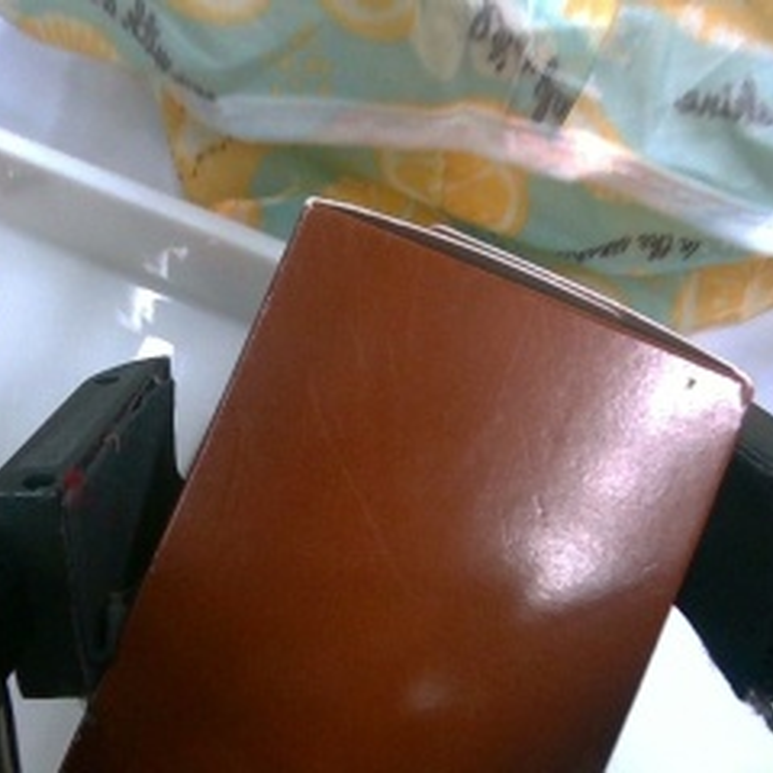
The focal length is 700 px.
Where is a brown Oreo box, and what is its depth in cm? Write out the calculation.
Position in the image: (407, 591)
Edges: (191, 470), (644, 664)
Apparent size = √((644 − 191)² + (664 − 470)²) = 493 px
Physical size ≈ 5.0 cm
Depth = focal length × physical size / apparent size = 700 × 5.0 / 493 = 7.1 cm
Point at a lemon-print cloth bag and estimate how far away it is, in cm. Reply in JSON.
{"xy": [713, 152], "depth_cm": 9.9}
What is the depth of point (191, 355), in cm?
16.7
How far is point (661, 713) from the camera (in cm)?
15.0
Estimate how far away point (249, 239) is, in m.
0.137
